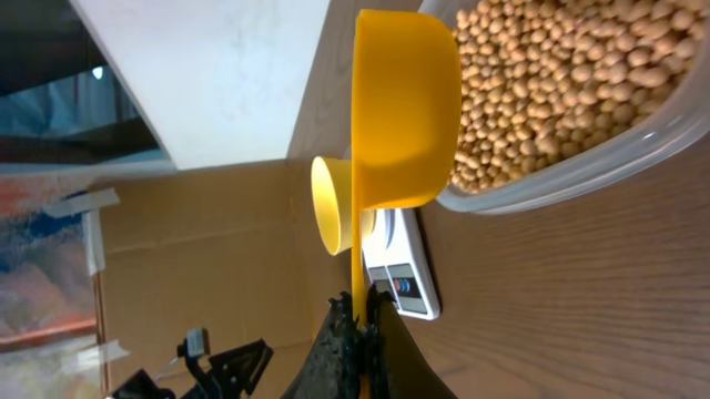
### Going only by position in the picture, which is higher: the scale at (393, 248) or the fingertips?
The scale at (393, 248) is higher in the picture.

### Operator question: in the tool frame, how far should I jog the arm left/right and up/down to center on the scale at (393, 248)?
In the gripper frame, pointing the fingers straight at the scale at (393, 248) calls for a shift of 4.5 cm right and 15.1 cm down.

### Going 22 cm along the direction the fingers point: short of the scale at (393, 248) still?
Yep

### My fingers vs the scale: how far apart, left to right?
Laterally, the scale lies away from the gripper tips by 4.5 cm right.

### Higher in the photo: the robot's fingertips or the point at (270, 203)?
In the photo, the point at (270, 203) appears higher than the robot's fingertips.

